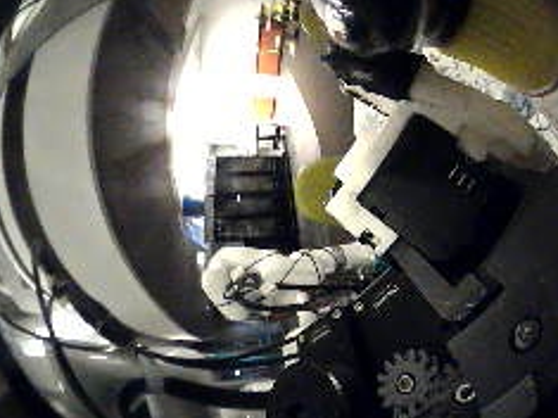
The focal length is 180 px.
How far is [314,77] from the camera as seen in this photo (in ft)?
7.600

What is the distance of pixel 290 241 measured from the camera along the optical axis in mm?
3949

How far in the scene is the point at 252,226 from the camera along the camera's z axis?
387.9 cm

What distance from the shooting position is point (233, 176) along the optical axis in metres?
3.815

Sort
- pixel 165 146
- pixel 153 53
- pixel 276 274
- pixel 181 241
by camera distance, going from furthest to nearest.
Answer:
pixel 181 241 > pixel 165 146 > pixel 153 53 > pixel 276 274

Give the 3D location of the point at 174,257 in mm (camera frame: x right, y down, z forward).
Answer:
(-1797, 876, 2911)

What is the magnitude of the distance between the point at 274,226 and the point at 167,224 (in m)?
2.100

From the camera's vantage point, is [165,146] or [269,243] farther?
[269,243]

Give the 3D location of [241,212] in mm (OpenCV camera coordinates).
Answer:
(-800, 84, 3831)

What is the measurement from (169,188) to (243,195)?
1499 mm

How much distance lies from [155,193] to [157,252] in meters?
0.848

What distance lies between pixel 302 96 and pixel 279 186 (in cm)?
191.7

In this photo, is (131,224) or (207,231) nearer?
(131,224)

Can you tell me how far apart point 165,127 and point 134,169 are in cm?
94.6

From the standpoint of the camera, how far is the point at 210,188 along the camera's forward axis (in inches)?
144.09

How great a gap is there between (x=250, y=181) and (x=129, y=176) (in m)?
2.470

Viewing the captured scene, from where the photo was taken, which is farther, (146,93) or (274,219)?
(274,219)

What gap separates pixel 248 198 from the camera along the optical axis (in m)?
3.854

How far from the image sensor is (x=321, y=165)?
108.6 cm

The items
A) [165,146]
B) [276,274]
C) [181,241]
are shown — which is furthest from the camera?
[181,241]

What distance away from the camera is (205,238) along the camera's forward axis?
141.46 inches

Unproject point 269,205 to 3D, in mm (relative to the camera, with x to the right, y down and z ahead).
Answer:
(-206, -72, 3928)

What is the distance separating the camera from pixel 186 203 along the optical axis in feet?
12.066
